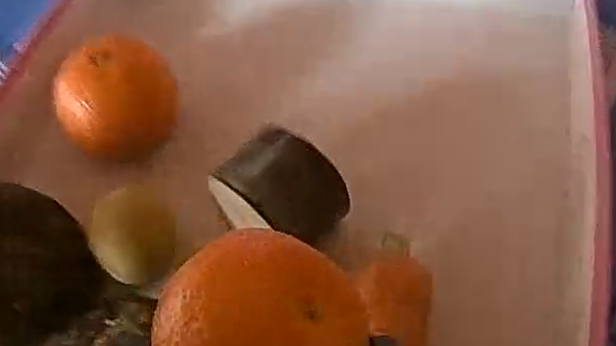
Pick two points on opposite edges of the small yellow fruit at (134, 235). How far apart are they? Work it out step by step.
Actual size: about 2.4 cm
Endpoints: (95, 255), (173, 216)
Size in the image = sqrt((173 - 95)^2 + (255 - 216)^2) = 87 px
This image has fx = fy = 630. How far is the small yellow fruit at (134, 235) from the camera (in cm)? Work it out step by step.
Distance = focal length * actual size / size in the image = 630 * 2.4 / 87 = 17.4 cm
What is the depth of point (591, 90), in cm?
16.0
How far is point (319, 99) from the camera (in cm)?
20.7
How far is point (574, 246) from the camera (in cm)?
15.0
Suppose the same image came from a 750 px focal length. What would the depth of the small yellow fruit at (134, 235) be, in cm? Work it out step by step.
Distance = focal length * actual size / size in the image = 750 * 2.4 / 87 = 20.7 cm
